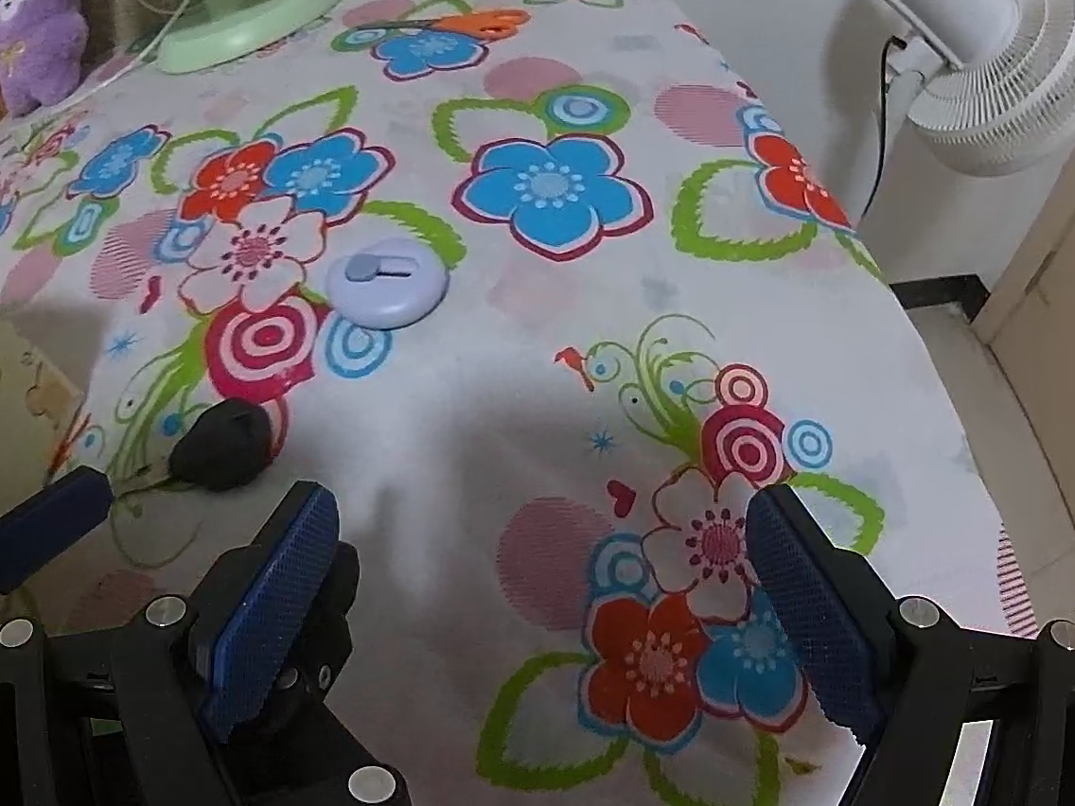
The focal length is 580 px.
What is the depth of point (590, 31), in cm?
34.6
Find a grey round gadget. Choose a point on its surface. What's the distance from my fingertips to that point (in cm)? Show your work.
Where the fingertips would meet: pixel (544, 494), depth ≈ 12.9 cm
Grey round gadget: pixel (384, 286), depth ≈ 19.8 cm
Forward = object depth - fingertip depth = 19.8 - 12.9 = 6.9 cm
Right of the fingertips ≈ -5.5 cm
Down from the fingertips ≈ -5.3 cm
Total distance = √(forward² + right² + down²) = √(6.9² + (-5.5)² + (-5.3)²) = 10.3 cm
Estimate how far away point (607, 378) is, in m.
0.182
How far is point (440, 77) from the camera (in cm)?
31.4
